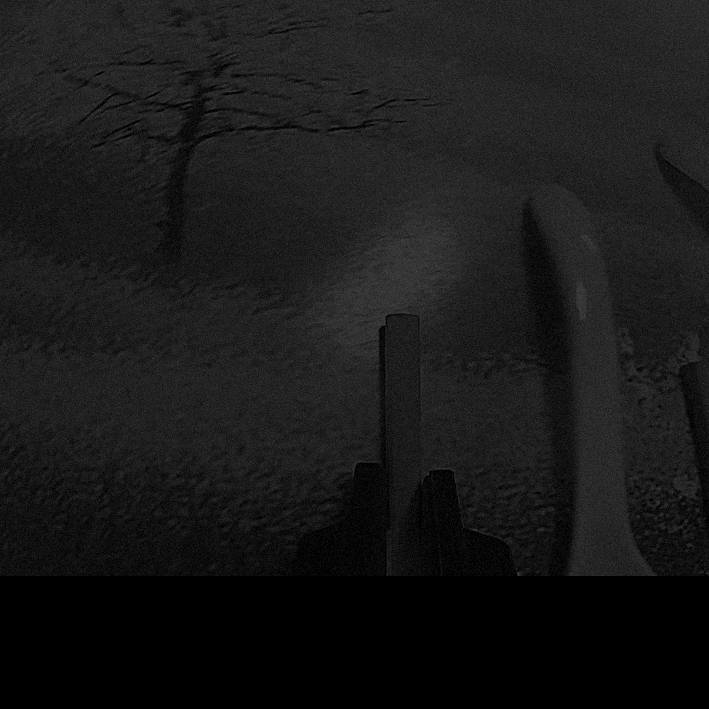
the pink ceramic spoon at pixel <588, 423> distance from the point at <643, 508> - 0.034 m
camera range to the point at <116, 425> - 0.125 m
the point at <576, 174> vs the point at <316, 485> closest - The point at <316, 485>
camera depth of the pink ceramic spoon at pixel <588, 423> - 0.122 m
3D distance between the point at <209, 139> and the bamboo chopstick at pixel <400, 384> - 0.078 m
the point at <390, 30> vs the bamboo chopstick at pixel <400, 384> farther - The point at <390, 30>
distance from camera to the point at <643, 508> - 0.130 m
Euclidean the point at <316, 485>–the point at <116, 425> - 0.047 m
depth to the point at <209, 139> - 0.146 m
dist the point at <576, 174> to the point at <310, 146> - 0.073 m
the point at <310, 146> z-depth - 0.148 m
